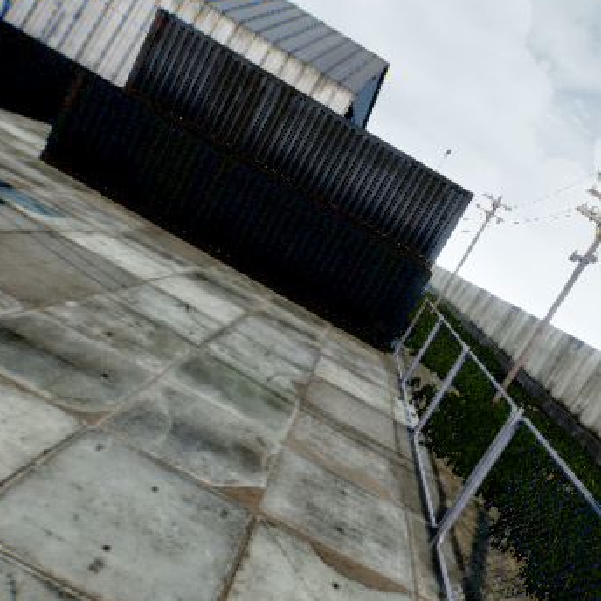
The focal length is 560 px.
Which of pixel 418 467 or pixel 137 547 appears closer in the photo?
pixel 137 547

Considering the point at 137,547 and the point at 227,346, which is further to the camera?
the point at 227,346

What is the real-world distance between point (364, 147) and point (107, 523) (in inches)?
664

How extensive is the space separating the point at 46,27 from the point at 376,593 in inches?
1911

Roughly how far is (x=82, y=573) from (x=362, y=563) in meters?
3.05

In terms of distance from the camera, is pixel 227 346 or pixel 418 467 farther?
pixel 227 346

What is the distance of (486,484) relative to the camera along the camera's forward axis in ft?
35.6

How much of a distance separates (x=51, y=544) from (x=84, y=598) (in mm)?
544

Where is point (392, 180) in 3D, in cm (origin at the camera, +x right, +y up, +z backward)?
(328, 408, -1954)

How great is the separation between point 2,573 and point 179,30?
63.6 feet

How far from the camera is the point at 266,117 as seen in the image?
19830mm

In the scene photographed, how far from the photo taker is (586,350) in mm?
24145

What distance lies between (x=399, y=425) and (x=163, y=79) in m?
14.9

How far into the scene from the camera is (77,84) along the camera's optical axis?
17861 mm

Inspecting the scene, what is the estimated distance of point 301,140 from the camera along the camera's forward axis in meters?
19.8

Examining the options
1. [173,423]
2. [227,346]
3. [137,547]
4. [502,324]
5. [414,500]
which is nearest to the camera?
[137,547]

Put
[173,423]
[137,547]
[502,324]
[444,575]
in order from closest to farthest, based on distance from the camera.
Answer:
[137,547] → [444,575] → [173,423] → [502,324]

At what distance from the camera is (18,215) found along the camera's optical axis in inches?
461

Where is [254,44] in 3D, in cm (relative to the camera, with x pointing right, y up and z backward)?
(-318, 1898, -4398)

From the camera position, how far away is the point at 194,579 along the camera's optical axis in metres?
4.58

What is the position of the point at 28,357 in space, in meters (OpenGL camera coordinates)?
(-3.08, -0.68, -6.72)

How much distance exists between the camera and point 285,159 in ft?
65.3

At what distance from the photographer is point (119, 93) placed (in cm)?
1779
